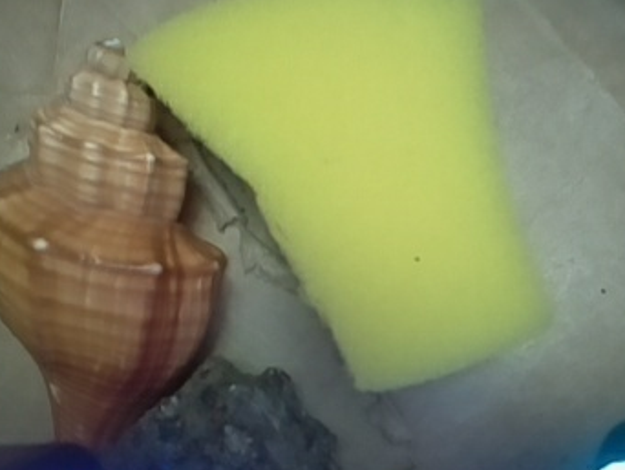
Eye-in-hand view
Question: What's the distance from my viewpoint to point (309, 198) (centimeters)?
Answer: 7

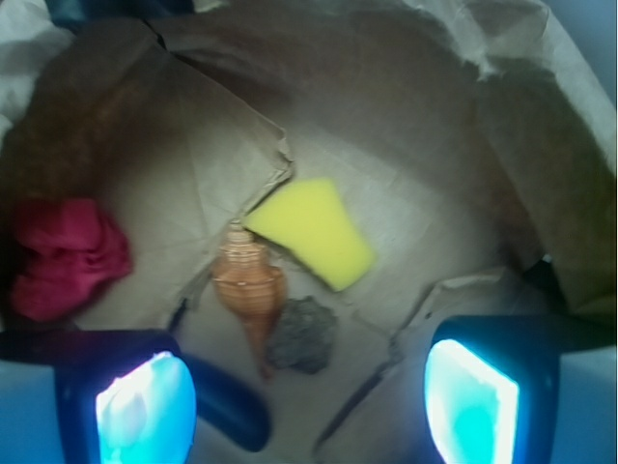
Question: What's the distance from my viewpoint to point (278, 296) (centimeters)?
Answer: 15

